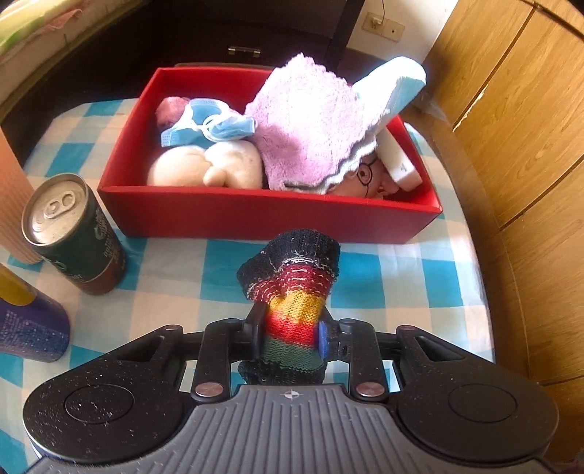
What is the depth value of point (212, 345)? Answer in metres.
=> It's 0.079 metres away.
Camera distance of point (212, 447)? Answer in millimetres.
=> Point (212, 447) sits about 42 millimetres away.
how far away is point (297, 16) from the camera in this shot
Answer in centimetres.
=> The depth is 49.5 centimetres.
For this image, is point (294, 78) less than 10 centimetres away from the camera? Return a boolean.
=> false
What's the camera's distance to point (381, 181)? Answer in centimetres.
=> Maybe 23.2 centimetres.
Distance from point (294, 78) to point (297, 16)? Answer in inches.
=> Somewhere around 19.7 inches.
